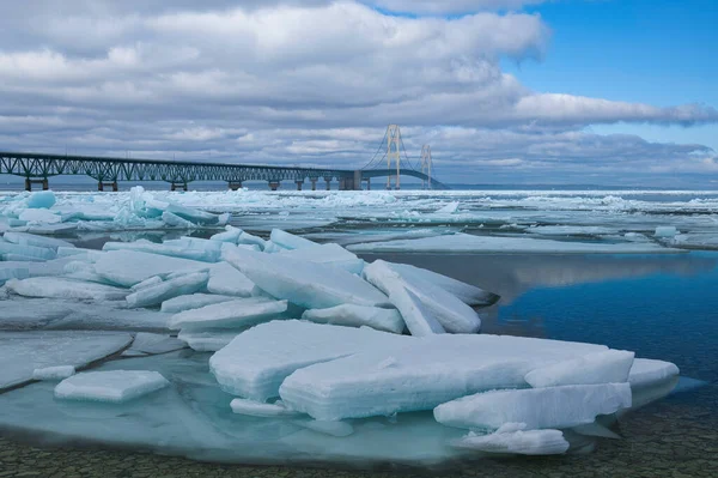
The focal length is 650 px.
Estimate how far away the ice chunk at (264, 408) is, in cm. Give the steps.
Edges: (229, 404), (299, 413)
True size ≈ 35.6 cm
Size in the image = sqrt((299 - 229)^2 + (413 - 404)^2) = 71 px
Depth = focal length * true size / size in the image = 650 * 35.6 / 71 = 325.9 cm
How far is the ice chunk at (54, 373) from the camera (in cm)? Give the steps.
Edges: (32, 374), (75, 371)
True size ≈ 25.8 cm
Size in the image = sqrt((75 - 32)^2 + (374 - 371)^2) = 43 px
Depth = focal length * true size / size in the image = 650 * 25.8 / 43 = 390.0 cm
